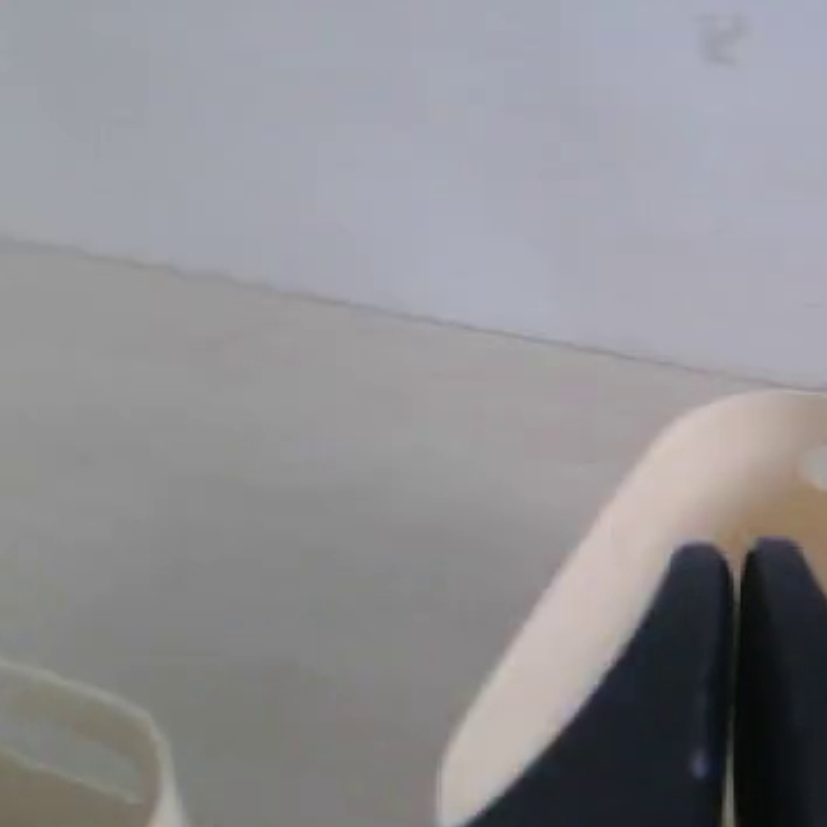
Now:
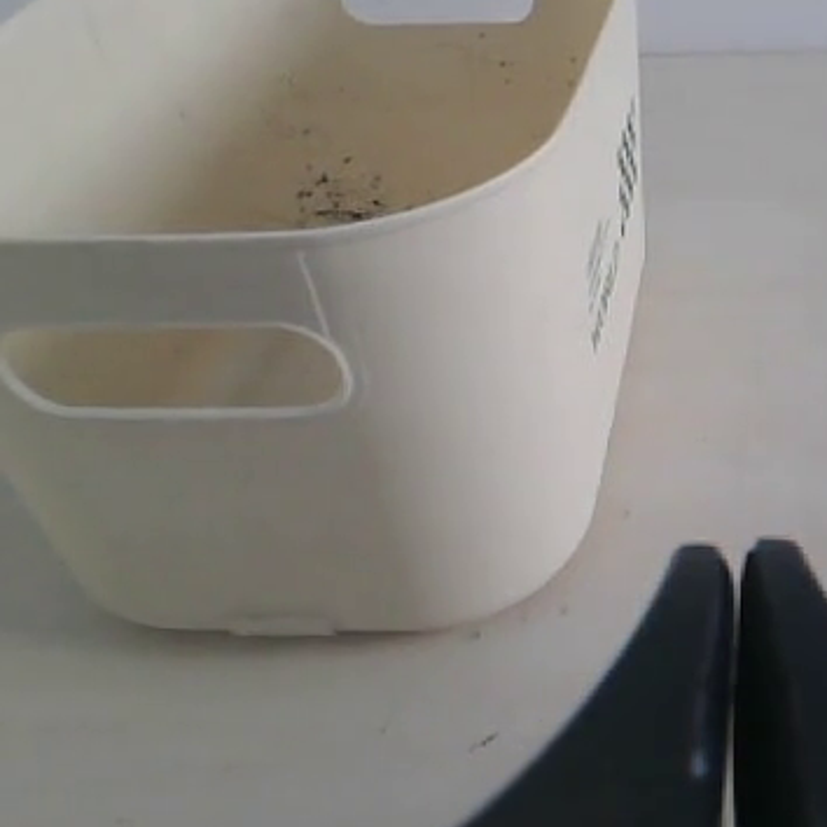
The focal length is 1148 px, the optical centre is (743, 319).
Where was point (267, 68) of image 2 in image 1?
[732, 511]
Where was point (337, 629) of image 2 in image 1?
out of view
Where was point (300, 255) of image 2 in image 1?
out of view
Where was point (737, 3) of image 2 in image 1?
out of view
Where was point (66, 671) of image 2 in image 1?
out of view
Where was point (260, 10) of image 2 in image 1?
[737, 470]
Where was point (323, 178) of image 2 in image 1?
hidden
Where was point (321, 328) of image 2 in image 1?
out of view
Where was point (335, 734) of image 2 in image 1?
out of view
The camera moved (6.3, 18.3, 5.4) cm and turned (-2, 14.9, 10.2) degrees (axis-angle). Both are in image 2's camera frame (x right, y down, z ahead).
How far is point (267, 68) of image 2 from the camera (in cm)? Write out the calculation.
In image 1: (732, 511)
Lens distortion: small
With the camera's turn undone = (732, 511) rotated by (2, -14.9, -10.2) degrees = (461, 502)
Disparity in y = 502 - 68 = 434 px
Pixels from centre = 502 - 319 = 183 px
Depth = (focal length * move down - pixels from centre * move ahead) / disparity = (1148 * 18.3 - 183 * 5.4) / 434 = (21008.4 - 988.2) / 434 = 20020.2 / 434 = 46.1 cm
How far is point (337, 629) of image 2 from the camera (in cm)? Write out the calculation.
In image 1: out of view, so can't triangulate
Depth: about 32.5 cm
